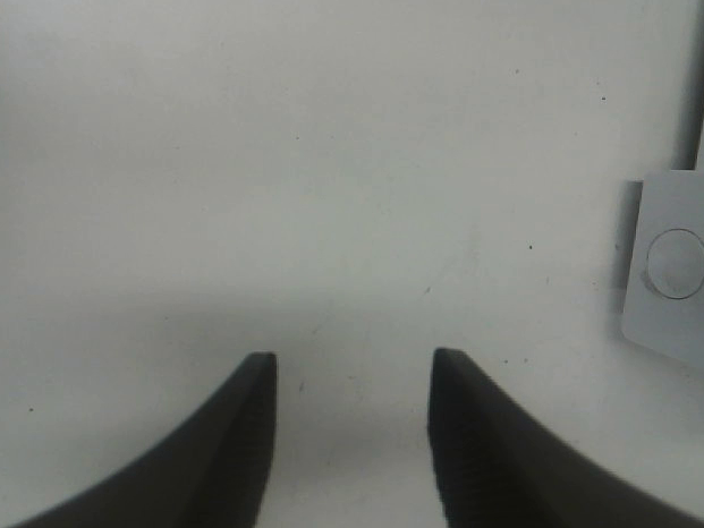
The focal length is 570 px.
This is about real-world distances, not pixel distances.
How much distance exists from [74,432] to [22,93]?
0.15 meters

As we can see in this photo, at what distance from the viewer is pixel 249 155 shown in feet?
0.86

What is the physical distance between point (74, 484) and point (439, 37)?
27.3 centimetres

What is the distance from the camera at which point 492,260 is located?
31.1 cm

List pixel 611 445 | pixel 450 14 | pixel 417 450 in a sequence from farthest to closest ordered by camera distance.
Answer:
pixel 611 445 → pixel 417 450 → pixel 450 14

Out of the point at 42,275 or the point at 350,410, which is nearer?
the point at 42,275

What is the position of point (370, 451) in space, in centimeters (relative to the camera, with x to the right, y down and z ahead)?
(1.0, 10.0, 30.7)

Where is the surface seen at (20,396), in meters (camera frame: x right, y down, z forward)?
(-0.143, 0.057, 0.250)

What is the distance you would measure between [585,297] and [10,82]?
30.9 cm

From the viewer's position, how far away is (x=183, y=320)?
265 millimetres

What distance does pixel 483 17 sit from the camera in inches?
11.25

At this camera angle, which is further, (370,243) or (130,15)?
(370,243)

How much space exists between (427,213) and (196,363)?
0.450 feet

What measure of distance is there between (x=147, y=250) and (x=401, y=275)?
0.12 m

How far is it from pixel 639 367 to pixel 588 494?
32.6 centimetres

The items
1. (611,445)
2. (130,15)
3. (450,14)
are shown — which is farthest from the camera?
(611,445)

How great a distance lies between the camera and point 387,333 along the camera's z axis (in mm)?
299

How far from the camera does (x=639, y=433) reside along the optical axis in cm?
36.5

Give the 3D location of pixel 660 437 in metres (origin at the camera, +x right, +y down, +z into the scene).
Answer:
(0.198, 0.112, 0.371)

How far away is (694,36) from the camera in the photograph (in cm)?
32.7

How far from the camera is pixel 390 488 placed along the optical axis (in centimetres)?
31.5

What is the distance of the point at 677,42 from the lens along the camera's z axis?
0.32 m
